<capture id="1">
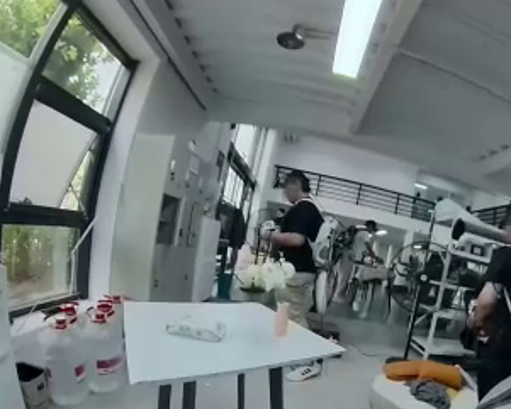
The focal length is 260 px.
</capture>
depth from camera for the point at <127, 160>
2.42 metres
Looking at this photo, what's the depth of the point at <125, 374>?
1.63 metres
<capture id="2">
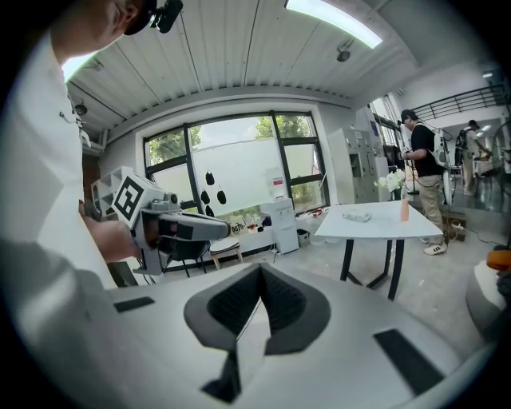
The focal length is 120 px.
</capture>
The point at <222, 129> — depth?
2.06 metres
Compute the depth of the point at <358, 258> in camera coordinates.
1.21 metres
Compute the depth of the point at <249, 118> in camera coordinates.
2.13 metres
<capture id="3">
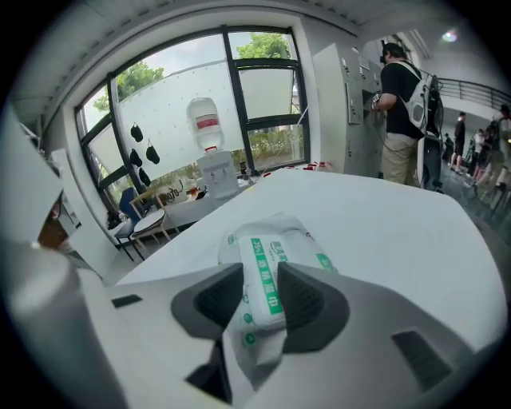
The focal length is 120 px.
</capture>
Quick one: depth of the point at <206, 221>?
0.28 metres
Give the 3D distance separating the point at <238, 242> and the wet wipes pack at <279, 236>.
0.05 metres
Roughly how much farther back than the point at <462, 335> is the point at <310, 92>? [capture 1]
1.22 metres
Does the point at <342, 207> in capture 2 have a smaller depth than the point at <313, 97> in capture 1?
yes
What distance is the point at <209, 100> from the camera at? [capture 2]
1.59 metres
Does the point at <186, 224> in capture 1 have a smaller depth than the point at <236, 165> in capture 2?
no
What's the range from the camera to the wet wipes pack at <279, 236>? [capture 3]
0.15 metres
